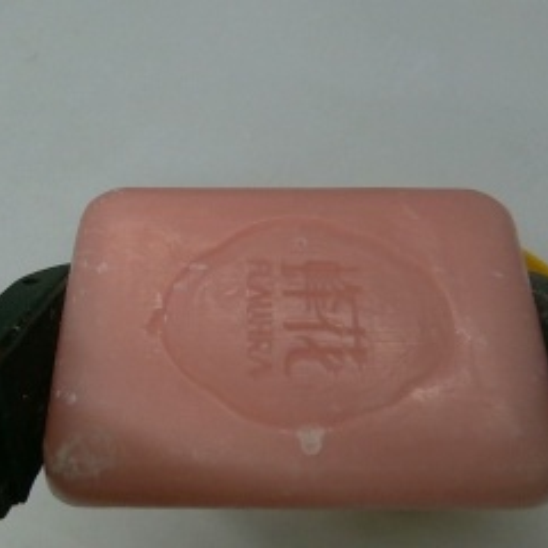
In the real world, how wide is the pink soap bar? Reply in plain English.
The width of the pink soap bar is 5.0 cm.

How far does the pink soap bar lie from the point of view of this shot? Reply in plain English.
The pink soap bar has a depth from the camera of 7.6 cm.

How long is the pink soap bar physically? Reply in plain English.
In the real world, the longest dimension of the pink soap bar is about 7.6 cm.

